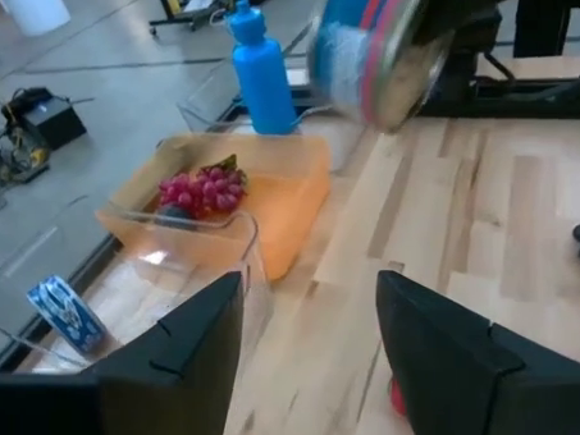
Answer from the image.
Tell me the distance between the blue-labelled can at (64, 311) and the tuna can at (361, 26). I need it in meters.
0.354 meters or so.
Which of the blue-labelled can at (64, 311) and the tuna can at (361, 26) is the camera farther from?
The blue-labelled can, by depth.
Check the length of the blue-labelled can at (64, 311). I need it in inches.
It comes to about 3.4 inches.
